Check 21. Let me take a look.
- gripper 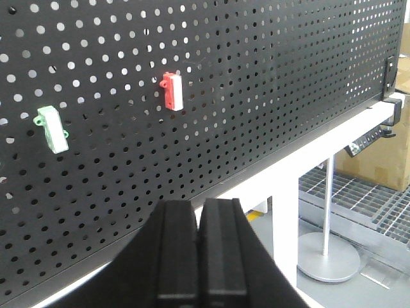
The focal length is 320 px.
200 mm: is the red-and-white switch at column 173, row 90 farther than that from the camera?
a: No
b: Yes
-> b
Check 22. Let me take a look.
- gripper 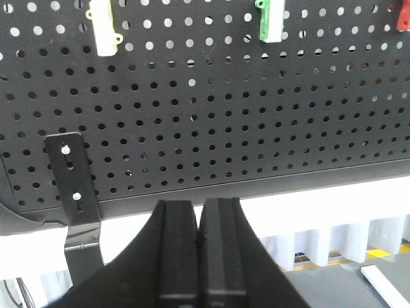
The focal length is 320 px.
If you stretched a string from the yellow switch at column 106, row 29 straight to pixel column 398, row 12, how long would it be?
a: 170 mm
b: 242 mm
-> b
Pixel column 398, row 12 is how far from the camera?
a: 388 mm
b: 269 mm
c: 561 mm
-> b
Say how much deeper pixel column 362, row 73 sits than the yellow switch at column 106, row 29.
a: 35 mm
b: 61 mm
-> b
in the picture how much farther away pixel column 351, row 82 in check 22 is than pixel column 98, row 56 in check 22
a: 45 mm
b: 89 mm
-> a
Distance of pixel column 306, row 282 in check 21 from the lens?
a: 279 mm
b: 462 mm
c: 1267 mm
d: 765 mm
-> c
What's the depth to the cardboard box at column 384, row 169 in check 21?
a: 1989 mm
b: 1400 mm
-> b
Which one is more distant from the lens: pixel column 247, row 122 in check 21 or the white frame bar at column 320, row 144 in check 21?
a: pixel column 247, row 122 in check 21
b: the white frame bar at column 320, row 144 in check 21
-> b
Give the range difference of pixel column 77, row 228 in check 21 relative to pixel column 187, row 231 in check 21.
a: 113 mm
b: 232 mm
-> b
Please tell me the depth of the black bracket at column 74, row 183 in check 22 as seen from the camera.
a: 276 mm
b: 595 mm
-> a
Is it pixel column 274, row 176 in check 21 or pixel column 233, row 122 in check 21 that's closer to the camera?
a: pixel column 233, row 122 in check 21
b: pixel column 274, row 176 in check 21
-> a
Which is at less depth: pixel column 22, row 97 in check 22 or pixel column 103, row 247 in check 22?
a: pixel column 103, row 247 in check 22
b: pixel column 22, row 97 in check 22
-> b
